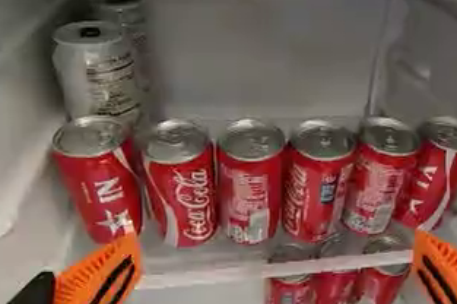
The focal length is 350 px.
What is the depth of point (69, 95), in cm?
28.6
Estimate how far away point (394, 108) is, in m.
0.476
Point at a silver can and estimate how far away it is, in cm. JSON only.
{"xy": [92, 57], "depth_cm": 27.0}
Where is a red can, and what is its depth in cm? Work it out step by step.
Location: (92, 148)
Edge pixels: (68, 189), (132, 167)
Apparent span = sqrt((132 - 68)^2 + (189 - 167)^2) = 68 px
True span: about 5.0 cm
Depth = focal length * true span / apparent span = 350 * 5.0 / 68 = 25.7 cm
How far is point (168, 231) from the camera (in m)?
0.291
